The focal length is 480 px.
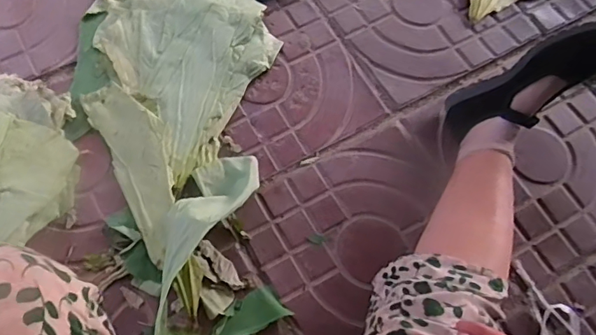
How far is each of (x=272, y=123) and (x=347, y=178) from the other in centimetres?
13.8

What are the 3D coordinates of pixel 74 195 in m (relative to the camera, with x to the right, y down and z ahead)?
(-0.313, 0.040, 0.637)

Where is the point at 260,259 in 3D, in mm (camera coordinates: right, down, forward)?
(-55, 127, 664)

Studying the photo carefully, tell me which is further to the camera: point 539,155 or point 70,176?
point 539,155

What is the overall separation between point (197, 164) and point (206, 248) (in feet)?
0.388

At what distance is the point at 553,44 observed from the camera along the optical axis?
0.658 metres

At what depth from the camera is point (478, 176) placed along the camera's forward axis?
666 mm

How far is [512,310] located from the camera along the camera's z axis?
706mm

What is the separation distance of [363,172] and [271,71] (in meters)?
0.212

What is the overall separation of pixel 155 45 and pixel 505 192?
53.3 cm

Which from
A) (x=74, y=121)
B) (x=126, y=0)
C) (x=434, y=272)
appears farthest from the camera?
(x=126, y=0)

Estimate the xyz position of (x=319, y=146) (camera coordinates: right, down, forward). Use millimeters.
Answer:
(29, -31, 740)

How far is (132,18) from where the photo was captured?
0.735 meters

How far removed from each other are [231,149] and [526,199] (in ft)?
1.430

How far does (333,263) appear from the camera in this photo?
0.682m

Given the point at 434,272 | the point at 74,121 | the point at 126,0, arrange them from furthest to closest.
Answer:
the point at 126,0
the point at 74,121
the point at 434,272

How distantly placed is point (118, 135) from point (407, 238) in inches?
17.24

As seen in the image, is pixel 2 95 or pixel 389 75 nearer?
pixel 2 95

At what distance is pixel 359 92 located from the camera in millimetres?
777

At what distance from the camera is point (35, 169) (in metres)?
0.593

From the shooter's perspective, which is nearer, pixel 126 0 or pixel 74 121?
pixel 74 121

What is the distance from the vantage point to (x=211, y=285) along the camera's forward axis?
63.1cm

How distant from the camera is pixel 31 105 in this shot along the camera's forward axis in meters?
0.627
